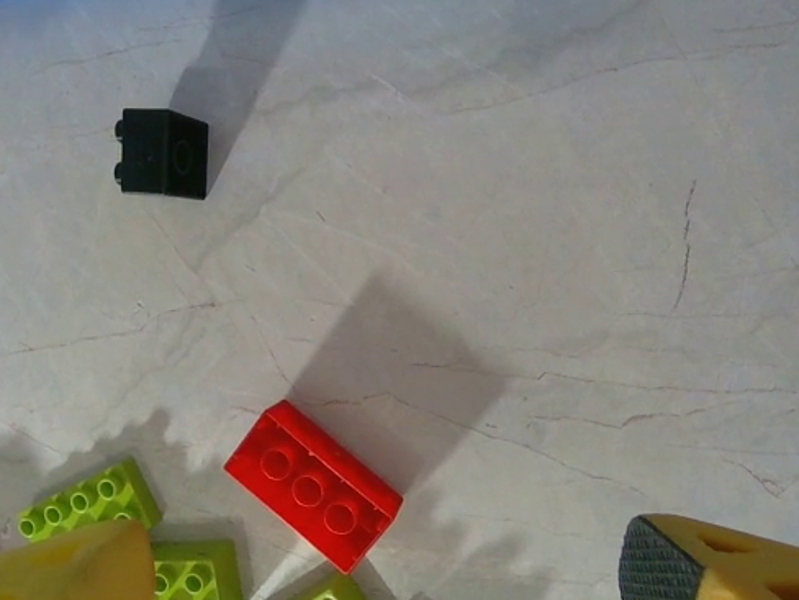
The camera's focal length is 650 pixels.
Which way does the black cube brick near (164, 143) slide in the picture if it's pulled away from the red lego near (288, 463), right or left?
left
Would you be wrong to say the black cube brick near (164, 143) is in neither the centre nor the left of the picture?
yes
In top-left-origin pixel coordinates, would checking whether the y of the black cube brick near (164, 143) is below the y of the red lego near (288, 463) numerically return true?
yes
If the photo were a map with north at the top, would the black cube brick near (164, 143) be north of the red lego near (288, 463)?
yes
